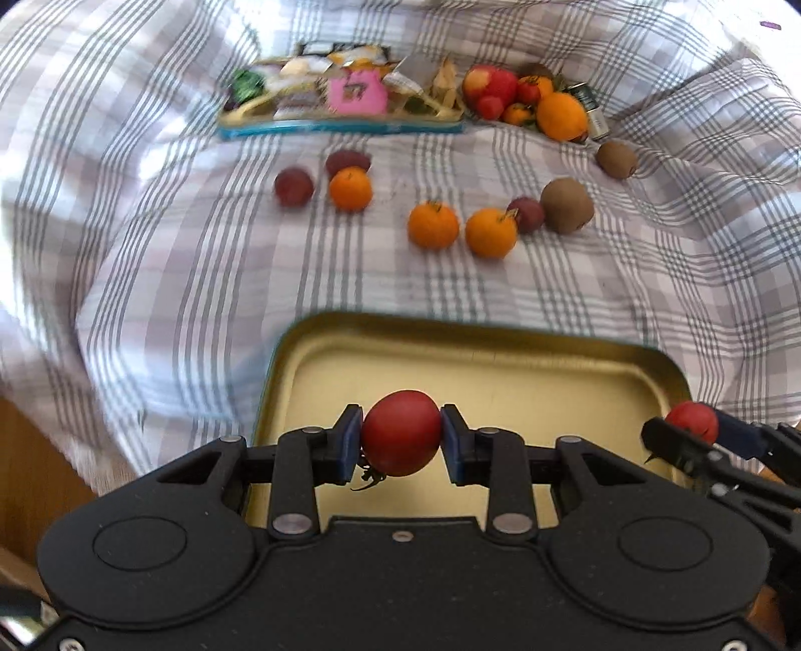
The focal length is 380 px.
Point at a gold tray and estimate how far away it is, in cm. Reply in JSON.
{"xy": [540, 385], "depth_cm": 25.9}
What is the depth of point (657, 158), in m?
0.405
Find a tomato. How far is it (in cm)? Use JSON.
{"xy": [401, 430], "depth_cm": 13.0}
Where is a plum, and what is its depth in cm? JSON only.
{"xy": [293, 186], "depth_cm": 30.1}
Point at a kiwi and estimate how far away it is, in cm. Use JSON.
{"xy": [565, 202], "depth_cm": 32.0}
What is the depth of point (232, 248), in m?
0.287
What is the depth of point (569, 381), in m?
0.262
